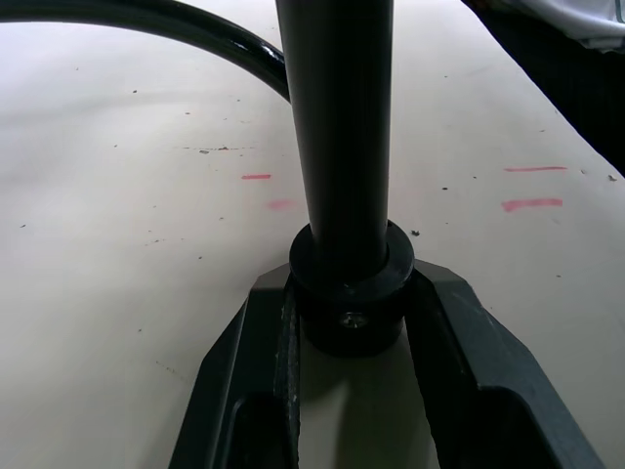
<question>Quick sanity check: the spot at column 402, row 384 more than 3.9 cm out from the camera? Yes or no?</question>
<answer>yes</answer>
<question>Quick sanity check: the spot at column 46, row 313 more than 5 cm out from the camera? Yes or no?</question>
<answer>yes</answer>
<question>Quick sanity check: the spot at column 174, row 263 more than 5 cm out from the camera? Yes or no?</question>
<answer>yes</answer>
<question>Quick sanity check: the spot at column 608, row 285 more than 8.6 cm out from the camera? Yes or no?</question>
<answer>yes</answer>
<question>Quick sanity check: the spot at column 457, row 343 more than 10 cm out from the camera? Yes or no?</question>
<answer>no</answer>
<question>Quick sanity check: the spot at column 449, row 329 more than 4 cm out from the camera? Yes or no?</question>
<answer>yes</answer>
